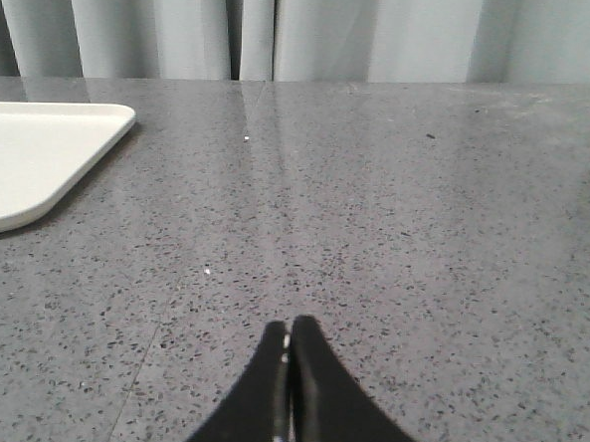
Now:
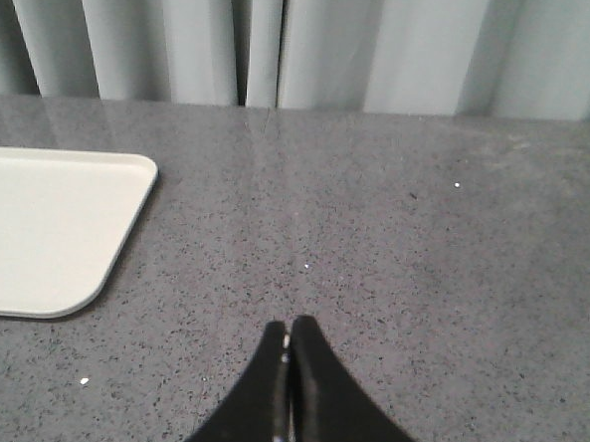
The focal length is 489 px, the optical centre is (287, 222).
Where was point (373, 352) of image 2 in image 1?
[397, 262]
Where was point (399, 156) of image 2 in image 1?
[410, 109]
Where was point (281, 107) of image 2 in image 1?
[277, 80]
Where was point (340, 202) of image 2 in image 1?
[346, 142]
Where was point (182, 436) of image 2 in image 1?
[137, 346]
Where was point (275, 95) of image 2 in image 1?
[270, 68]
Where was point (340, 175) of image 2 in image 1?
[345, 123]
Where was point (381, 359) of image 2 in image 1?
[408, 268]
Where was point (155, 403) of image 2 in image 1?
[105, 313]
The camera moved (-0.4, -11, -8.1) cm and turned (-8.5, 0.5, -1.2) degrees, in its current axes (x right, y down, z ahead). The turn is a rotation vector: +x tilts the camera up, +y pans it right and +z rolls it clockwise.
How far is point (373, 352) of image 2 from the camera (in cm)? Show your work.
In image 1: (397, 262)
Lens distortion: small
Corrected for the turn = (397, 262) rotated by (8.5, -0.5, 1.2) degrees = (392, 192)
Shift in y = 192 - 352 = -160 px
Pixels from centre = 192 - 222 = -30 px
Depth = (focal length × move down - pixels from centre × move ahead) / shift = (489 × (-11) - (-30) × (-8.1)) / (-160) = (-5379 - 243) / (-160) = -5622 / (-160) = 35.1 cm
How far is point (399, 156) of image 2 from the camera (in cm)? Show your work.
In image 1: (410, 109)
Lens distortion: small
Corrected for the turn = (410, 109) rotated by (8.5, -0.5, 1.2) degrees = (414, 32)
Shift in y = 32 - 156 = -124 px
Pixels from centre = 32 - 222 = -190 px
Depth = (focal length × move down - pixels from centre × move ahead) / shift = (489 × (-11) - (-190) × (-8.1)) / (-124) = (-5379 - 1539) / (-124) = -6918 / (-124) = 55.8 cm
